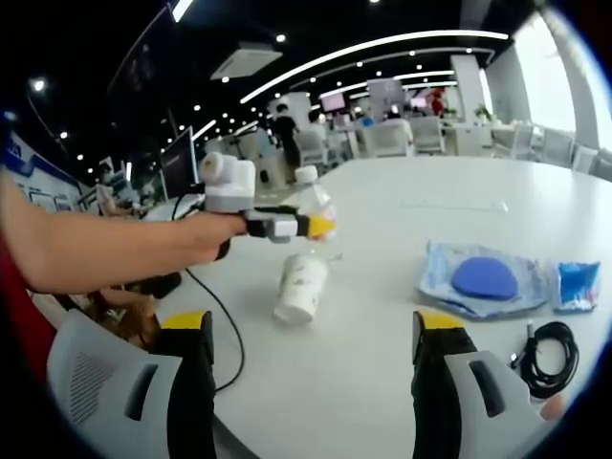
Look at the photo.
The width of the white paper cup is 5.5cm.
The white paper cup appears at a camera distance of 26.9cm.
